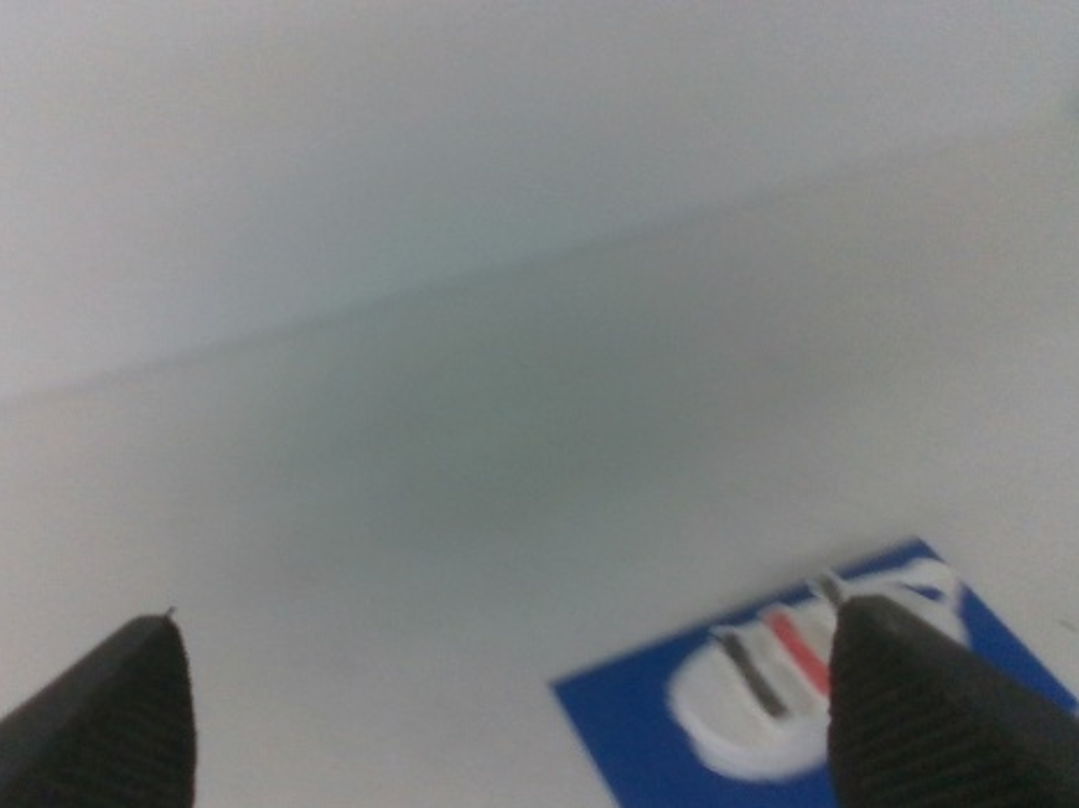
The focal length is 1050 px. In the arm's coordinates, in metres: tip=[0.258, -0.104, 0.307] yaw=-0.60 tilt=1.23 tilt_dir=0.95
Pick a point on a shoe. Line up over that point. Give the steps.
Shoe: pixel (753, 707)
Spot straight below the gripper: below the image
Offset right in the image ~ 0.113 m
Offset up in the image ~ 0.166 m
Image right, in the arm's axes = (cos(yaw), sin(yaw)) = (cos(-0.60), sin(-0.60)) = (0.825, -0.565)
Image up, in the arm's axes = (-sin(yaw), cos(yaw)) = (0.565, 0.825)
Move = offset right * image right + offset up * image up = 0.113 * (0.825, -0.565) + 0.166 * (0.565, 0.825) = (0.187, 0.073) m
New position = tip + move = (0.258, -0.104) + (0.187, 0.073) = (0.445, -0.031) m
Length of the move = sqrt(0.187**2 + 0.073**2) = 0.201 m
Lined up already (within 0.02 m)? 0.201 >= 0.02, so no
